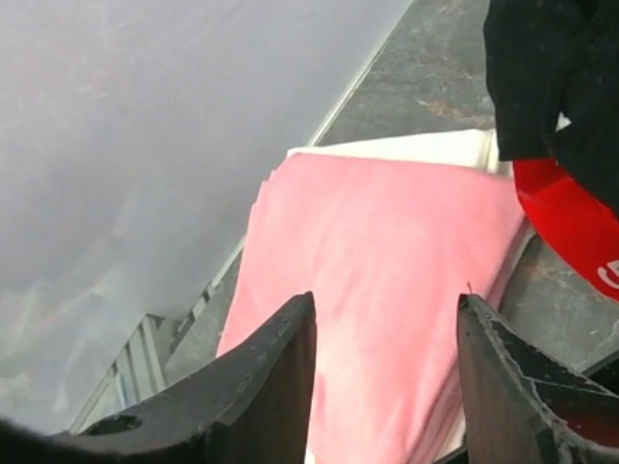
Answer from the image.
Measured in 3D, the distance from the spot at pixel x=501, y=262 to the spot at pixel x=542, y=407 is 27.4cm.
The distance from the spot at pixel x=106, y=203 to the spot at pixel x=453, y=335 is 40.1cm.
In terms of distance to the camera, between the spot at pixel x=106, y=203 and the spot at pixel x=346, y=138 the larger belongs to the spot at pixel x=106, y=203.
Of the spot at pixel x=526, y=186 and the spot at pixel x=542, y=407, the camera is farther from the spot at pixel x=526, y=186.
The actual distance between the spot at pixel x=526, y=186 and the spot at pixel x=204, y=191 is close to 38.3cm.
